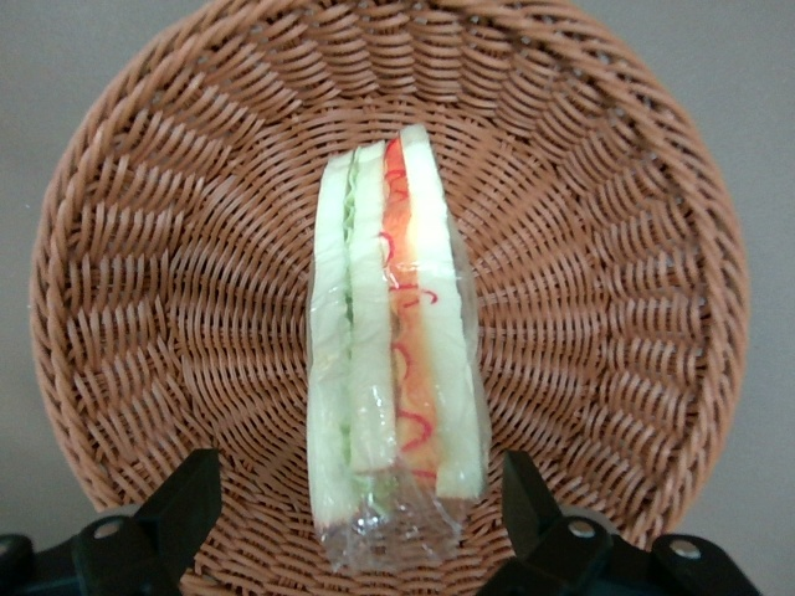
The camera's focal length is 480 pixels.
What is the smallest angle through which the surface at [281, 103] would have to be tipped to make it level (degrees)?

59°

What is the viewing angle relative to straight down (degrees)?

9°

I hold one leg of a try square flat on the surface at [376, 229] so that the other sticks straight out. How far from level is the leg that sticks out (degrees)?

47°

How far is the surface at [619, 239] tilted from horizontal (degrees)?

66°

